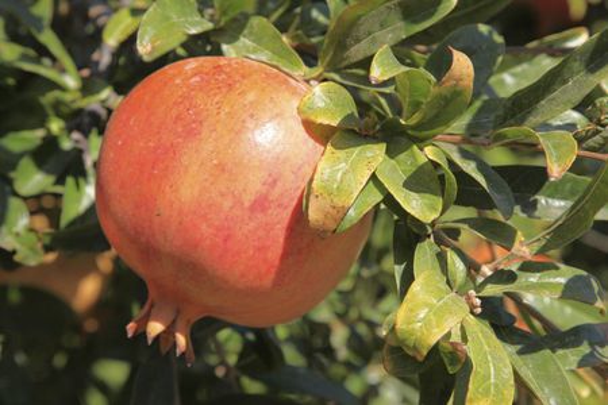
I need to know: is the twig at (x=472, y=261) over 30 centimetres from the camera? Write 1 for yes and 0 for no. 1
Is the camera more than 75 centimetres away from the red pomegranate at (x=216, y=200)? Write 1 for yes and 0 for no. 0
Compute the depth of the sunlit leaf at (x=341, y=177) in camera coordinates. 50.2 centimetres
Looking at this photo, what's the depth of the green leaf at (x=546, y=282)? 51.9 centimetres
the point at (x=37, y=174) or the point at (x=324, y=130) nearer to camera the point at (x=324, y=130)
Based on this photo, what's the distance between the red pomegranate at (x=216, y=200) and the sunlit leaf at (x=341, y=177)? 4.0 centimetres
Find the distance between the point at (x=349, y=73) and the camera. 57.3 centimetres
More than 200 centimetres between the camera and the point at (x=285, y=7)? Write 1 for yes and 0 for no. 0
